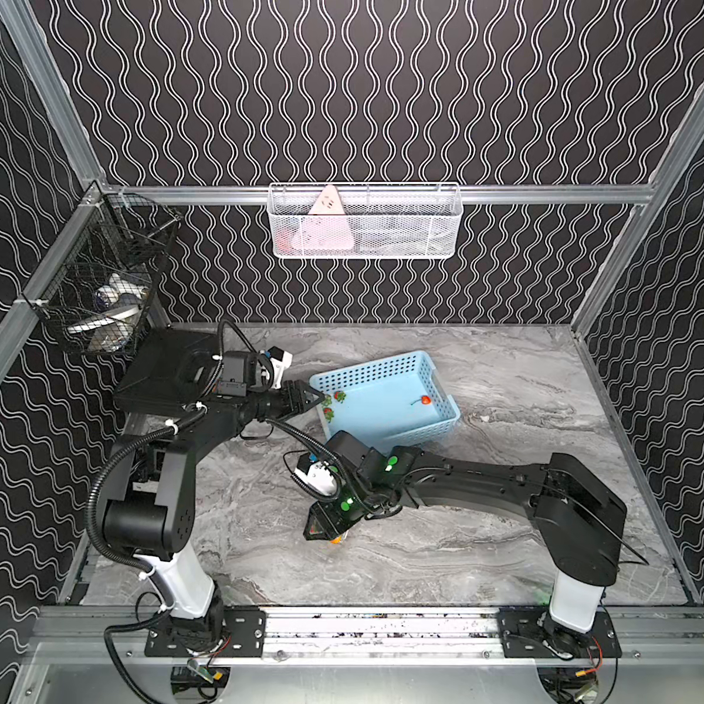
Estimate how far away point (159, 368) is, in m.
1.059
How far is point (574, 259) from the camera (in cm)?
110.7
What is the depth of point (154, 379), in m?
1.032
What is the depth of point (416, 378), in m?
1.107
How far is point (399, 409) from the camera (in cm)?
107.9
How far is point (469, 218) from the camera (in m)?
1.026
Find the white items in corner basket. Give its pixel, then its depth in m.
(119, 301), 0.884 m
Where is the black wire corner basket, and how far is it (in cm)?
(108, 263), 102.5 cm
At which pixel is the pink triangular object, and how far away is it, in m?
(325, 226), 0.874 m
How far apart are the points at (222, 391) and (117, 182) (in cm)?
55.2
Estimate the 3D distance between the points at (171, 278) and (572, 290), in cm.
106.9
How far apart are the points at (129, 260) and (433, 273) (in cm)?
71.9
